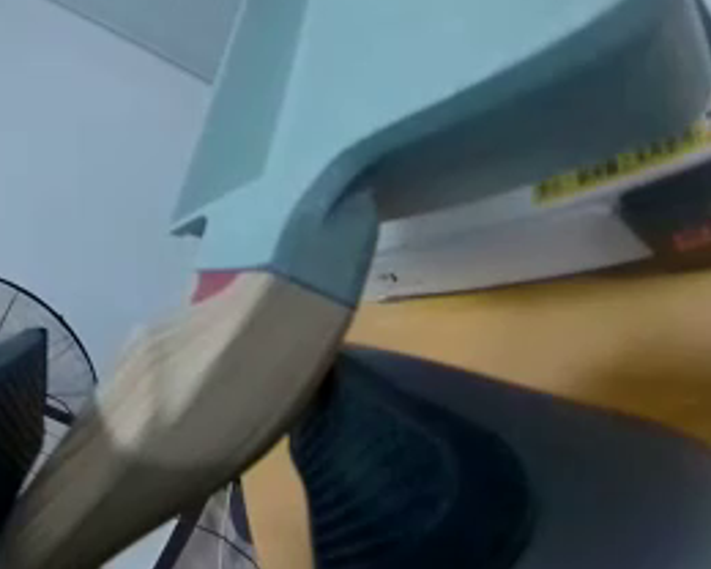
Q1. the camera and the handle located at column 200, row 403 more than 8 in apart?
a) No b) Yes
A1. a

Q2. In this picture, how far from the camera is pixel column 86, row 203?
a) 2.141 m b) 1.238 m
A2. b

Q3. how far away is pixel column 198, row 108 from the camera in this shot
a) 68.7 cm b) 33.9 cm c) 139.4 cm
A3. c

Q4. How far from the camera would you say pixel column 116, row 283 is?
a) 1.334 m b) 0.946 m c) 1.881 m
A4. a

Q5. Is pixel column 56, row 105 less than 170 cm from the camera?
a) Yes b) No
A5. a

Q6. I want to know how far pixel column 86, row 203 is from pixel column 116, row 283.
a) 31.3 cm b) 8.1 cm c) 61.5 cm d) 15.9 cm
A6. a

